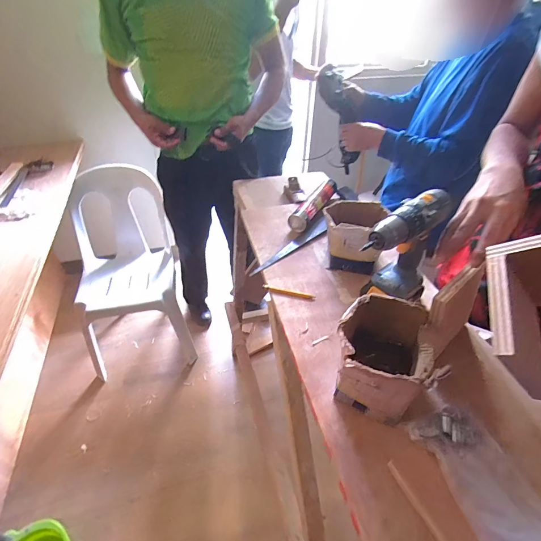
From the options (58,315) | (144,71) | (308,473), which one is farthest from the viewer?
(58,315)

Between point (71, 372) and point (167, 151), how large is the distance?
1.141m

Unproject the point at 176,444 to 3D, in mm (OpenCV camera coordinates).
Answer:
(-378, 700, 1288)

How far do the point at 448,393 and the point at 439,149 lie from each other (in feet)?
2.242

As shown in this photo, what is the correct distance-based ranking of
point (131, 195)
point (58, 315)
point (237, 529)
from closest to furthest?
point (237, 529)
point (131, 195)
point (58, 315)

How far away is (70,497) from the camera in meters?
1.125

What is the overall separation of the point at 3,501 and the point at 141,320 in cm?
86.9

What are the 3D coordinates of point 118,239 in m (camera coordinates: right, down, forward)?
(-0.705, -0.146, 1.481)

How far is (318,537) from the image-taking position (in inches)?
24.27

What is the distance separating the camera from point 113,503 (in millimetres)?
1127

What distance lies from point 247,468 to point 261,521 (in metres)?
0.175

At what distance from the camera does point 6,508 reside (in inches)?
43.07

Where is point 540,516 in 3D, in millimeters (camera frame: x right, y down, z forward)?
(303, 277, 360)

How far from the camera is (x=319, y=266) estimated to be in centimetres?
69.8

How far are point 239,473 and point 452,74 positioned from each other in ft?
4.881

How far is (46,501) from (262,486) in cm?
75.4

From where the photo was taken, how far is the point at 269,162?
5.331ft

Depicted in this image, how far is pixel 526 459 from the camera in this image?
408 millimetres

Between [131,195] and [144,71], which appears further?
[131,195]

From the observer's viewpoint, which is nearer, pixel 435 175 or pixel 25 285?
pixel 25 285

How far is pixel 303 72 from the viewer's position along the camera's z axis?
1.546 m

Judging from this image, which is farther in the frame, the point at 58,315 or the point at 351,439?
the point at 58,315

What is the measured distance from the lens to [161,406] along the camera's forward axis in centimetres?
138.4
